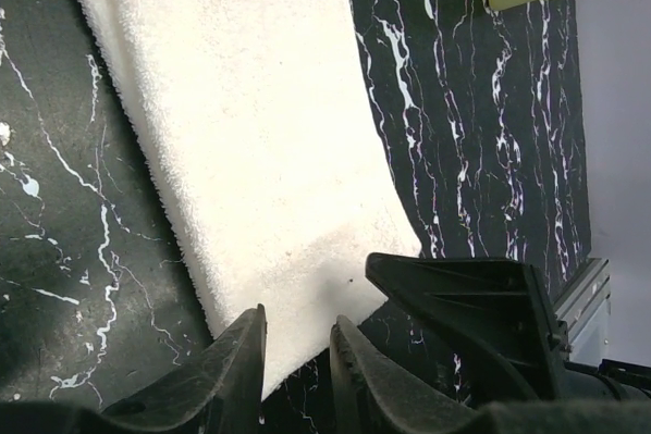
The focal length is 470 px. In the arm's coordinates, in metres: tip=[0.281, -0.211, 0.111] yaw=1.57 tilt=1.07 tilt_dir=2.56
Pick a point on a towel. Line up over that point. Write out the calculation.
Towel: at (234, 67)
Going straight down, the gripper lands at: (151, 296)
Error right in the image ≈ 0.034 m
Error up in the image ≈ 0.107 m
Image right, in the arm's axes = (cos(yaw), sin(yaw)) = (cos(1.57), sin(1.57)) = (0.001, 1.000)
Image up, in the arm's axes = (-sin(yaw), cos(yaw)) = (-1.000, 0.001)
Move = error right × image right + error up × image up = 0.034 × (0.001, 1.000) + 0.107 × (-1.000, 0.001) = (-0.107, 0.034) m
Goal = tip + move = (0.281, -0.211) + (-0.107, 0.034) = (0.174, -0.177) m
Distance to move = √((-0.107)² + 0.034²) = 0.112 m
Lined up to begin with (within 0.02 m)? 0.112 ≥ 0.02, so no
